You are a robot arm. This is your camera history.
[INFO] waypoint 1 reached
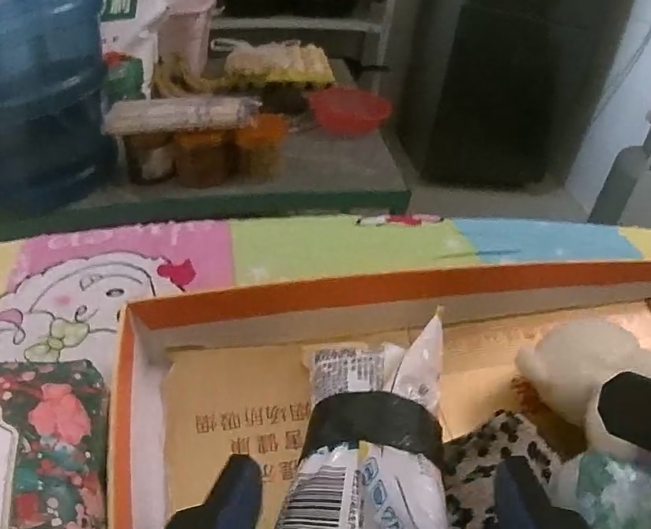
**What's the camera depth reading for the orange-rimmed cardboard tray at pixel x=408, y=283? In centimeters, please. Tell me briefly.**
Looks like 19.0 cm.

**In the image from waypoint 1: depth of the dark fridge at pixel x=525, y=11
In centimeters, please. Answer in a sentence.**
It's roughly 146.8 cm from the lens.

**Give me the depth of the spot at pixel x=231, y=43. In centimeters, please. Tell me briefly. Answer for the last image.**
118.8 cm from the camera.

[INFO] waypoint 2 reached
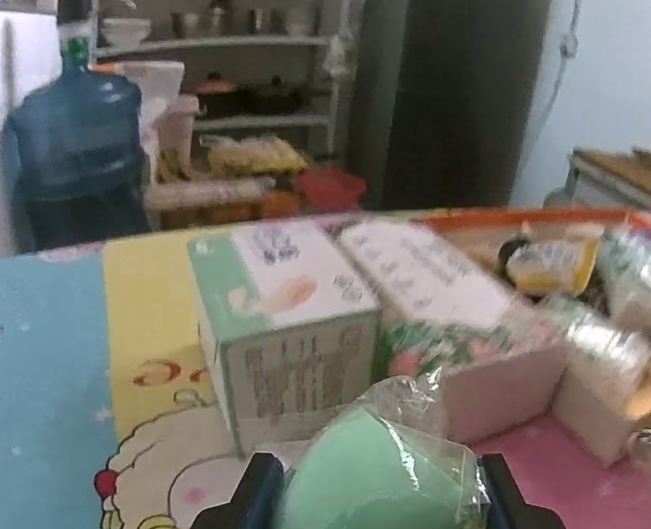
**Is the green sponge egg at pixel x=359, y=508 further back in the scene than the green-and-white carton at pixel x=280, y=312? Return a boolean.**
false

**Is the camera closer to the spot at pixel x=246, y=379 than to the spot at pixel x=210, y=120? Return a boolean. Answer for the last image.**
true

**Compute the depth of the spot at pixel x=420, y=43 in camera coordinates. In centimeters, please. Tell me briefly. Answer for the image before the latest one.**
Approximately 180.7 cm.

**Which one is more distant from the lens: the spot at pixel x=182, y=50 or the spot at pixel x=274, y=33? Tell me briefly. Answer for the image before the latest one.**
Looks like the spot at pixel x=274, y=33.

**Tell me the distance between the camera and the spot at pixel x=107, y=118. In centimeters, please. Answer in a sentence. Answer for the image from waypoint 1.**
Its depth is about 77.7 cm.

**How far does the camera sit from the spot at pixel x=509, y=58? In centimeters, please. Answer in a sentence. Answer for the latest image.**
It's 190.7 cm away.

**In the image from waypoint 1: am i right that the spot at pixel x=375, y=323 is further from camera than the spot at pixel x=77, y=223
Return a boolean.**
false

